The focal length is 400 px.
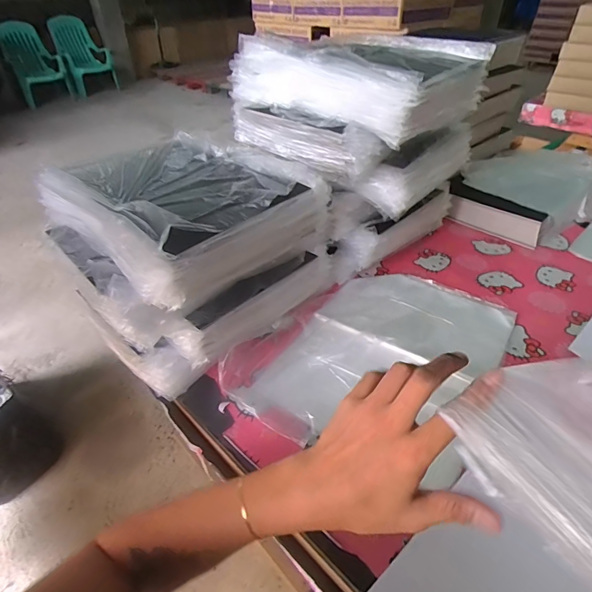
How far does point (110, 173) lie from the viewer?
0.674m

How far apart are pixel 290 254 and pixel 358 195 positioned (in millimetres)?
179

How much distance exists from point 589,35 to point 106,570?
242.8cm

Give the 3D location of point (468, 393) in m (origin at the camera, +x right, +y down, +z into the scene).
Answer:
(0.125, 0.071, 0.291)

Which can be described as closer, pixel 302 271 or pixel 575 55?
pixel 302 271

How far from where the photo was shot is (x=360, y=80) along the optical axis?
65.5cm

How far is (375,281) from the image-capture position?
2.793 ft

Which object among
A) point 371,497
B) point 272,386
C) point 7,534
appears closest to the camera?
point 371,497

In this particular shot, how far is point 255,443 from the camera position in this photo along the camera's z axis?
570 mm

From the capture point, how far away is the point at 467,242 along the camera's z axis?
98.3cm

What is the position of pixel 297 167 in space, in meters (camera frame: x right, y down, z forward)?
(0.003, -0.196, 0.610)

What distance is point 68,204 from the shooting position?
670mm

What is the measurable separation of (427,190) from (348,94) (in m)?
0.236

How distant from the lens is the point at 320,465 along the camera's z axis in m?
0.303

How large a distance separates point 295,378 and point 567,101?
6.879 ft

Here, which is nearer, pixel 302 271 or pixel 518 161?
pixel 302 271

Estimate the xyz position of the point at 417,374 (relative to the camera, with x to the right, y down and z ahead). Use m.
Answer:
(0.091, 0.059, 0.298)

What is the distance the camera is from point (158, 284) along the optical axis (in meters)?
0.483

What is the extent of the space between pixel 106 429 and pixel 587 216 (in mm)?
1757

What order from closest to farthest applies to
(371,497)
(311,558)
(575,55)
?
1. (371,497)
2. (311,558)
3. (575,55)

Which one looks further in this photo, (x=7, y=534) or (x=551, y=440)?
(x=7, y=534)

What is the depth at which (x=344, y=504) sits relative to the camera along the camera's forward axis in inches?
11.30

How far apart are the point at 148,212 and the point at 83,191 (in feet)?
0.782
